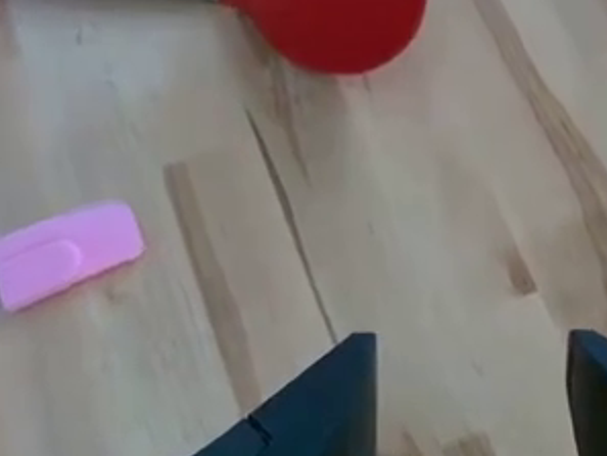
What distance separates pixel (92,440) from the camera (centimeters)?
27.3
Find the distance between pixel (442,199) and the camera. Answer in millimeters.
285
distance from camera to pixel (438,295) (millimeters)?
271
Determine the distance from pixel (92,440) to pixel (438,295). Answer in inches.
5.8
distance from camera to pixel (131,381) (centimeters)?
27.8
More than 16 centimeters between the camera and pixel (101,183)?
Yes.
